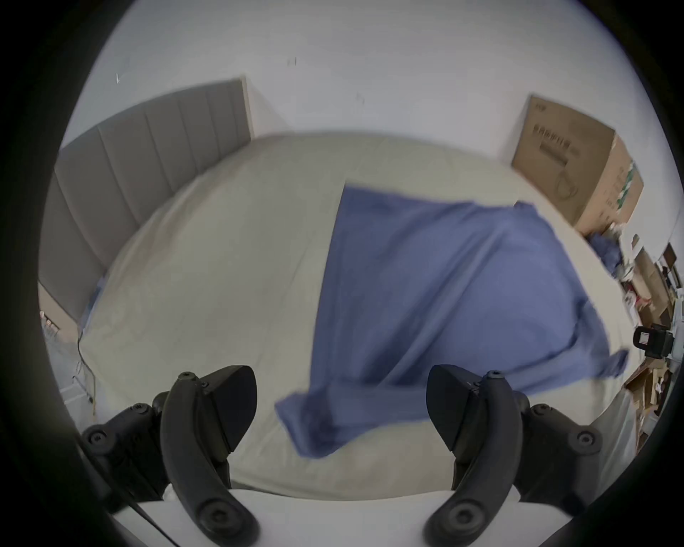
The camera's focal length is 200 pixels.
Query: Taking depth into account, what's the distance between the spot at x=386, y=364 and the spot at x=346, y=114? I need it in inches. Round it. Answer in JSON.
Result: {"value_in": 43}
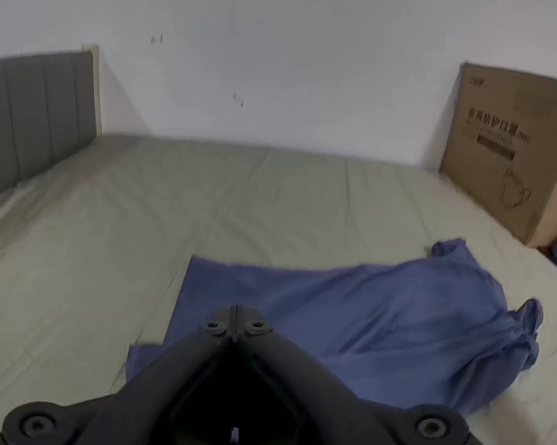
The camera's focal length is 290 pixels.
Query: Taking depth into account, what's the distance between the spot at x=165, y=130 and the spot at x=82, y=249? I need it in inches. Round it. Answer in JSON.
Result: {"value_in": 30}
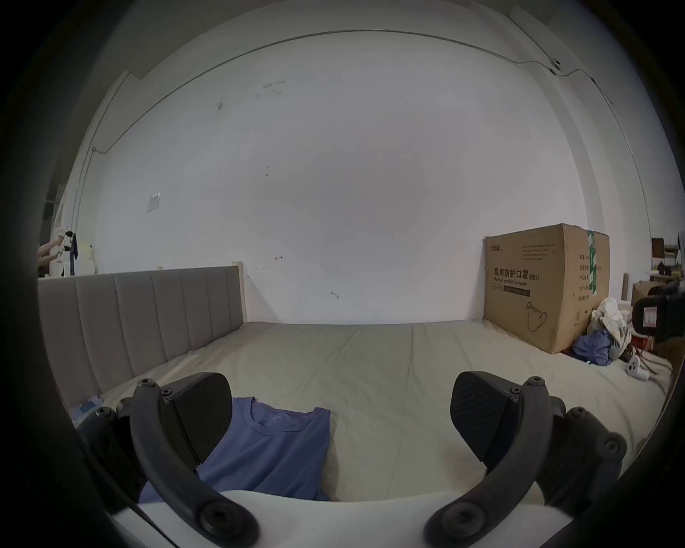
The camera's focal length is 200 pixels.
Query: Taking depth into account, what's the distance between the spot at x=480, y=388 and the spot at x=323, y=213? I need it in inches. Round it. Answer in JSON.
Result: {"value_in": 46}
